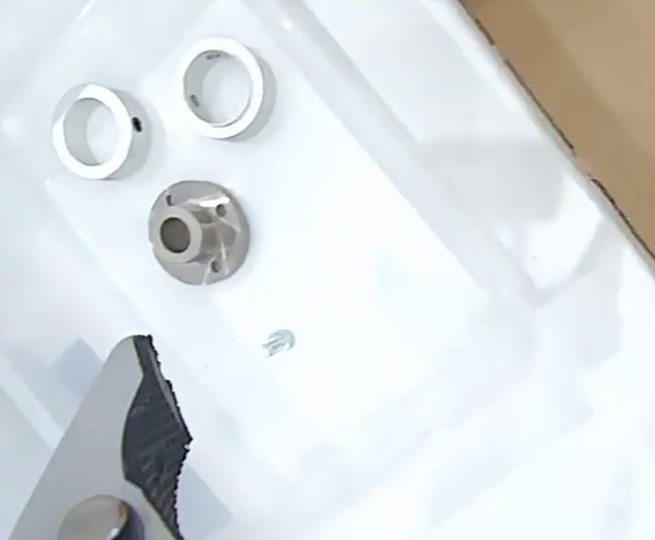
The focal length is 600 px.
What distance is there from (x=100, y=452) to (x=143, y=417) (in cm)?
1.0

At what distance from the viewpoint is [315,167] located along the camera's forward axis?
0.32 m

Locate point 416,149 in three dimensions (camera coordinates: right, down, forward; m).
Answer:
(0.041, -0.059, 0.302)

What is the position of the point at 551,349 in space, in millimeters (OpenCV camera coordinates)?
(108, 41, 288)

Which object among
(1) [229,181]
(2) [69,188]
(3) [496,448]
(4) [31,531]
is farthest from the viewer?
(2) [69,188]

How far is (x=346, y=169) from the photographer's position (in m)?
0.32

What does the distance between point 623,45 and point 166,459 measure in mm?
256

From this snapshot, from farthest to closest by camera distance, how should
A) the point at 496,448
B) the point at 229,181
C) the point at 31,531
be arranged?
the point at 229,181 → the point at 496,448 → the point at 31,531

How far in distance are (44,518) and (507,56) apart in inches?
10.18

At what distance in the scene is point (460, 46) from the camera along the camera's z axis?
288mm

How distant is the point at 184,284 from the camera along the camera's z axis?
360 millimetres

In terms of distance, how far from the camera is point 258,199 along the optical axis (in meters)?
0.34

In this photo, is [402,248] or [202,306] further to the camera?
[202,306]

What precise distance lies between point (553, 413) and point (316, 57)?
8.58 inches

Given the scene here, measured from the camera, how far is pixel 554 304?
0.933ft

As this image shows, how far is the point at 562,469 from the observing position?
0.29 meters

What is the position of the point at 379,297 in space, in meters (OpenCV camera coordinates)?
(0.024, 0.016, 0.318)

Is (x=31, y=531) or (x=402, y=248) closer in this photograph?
(x=31, y=531)

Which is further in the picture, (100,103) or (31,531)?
(100,103)

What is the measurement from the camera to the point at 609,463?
28.2 centimetres

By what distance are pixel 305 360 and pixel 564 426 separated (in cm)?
14.4

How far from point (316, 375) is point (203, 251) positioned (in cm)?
8.7

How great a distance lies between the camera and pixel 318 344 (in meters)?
0.33
